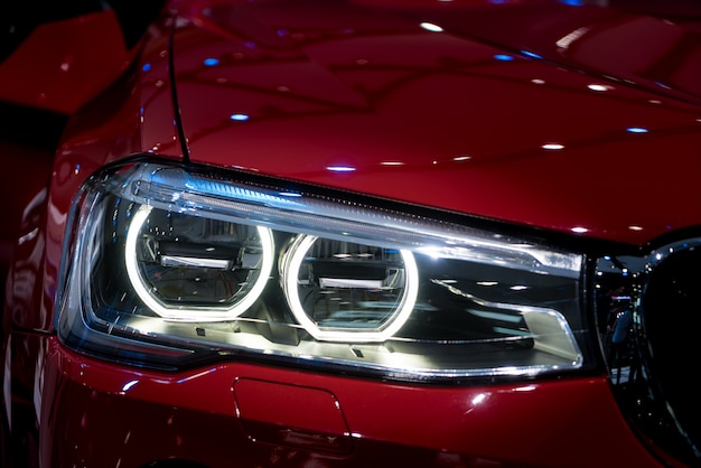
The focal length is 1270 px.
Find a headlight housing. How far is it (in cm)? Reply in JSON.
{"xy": [308, 282], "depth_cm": 122.2}
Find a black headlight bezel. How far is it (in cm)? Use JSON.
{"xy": [325, 365], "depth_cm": 117.6}
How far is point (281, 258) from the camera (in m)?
1.23
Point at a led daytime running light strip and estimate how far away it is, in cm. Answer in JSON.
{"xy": [197, 311], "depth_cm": 122.7}
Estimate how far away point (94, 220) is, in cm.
124.0
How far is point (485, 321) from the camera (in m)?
1.21
